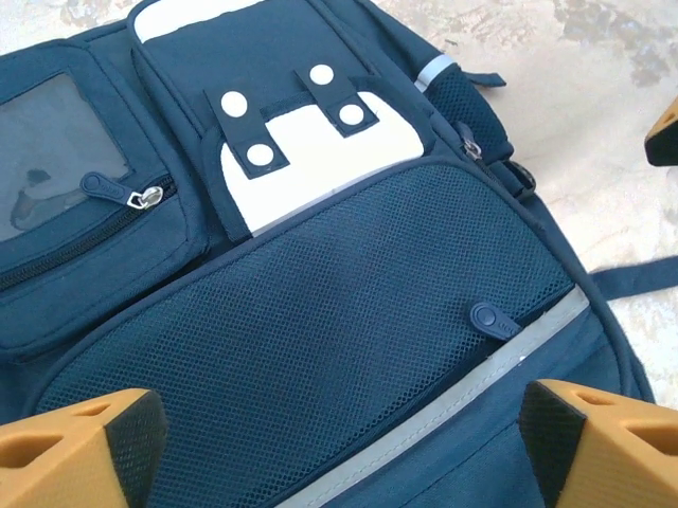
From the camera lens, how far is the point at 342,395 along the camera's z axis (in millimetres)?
170

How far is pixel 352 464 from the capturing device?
156 mm

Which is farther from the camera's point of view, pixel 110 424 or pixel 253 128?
pixel 253 128

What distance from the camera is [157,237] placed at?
0.205m

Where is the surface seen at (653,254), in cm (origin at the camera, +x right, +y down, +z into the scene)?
(26.4, 0.3, 33.9)

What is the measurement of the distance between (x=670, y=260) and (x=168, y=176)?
1.262 feet

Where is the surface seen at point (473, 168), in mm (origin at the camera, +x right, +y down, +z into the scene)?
(73, -43, 216)

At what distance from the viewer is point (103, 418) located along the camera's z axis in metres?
0.075

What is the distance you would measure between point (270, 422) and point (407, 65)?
0.807 feet

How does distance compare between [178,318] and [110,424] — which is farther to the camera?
[178,318]

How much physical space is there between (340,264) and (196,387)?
81 mm

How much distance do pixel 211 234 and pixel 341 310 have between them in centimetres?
7.9

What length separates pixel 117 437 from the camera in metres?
0.076

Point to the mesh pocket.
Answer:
(319,318)

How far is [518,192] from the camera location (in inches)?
10.34

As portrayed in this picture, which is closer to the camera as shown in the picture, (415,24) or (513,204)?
(513,204)

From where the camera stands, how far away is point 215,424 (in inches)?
6.53

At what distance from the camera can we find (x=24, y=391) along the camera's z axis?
0.183 m
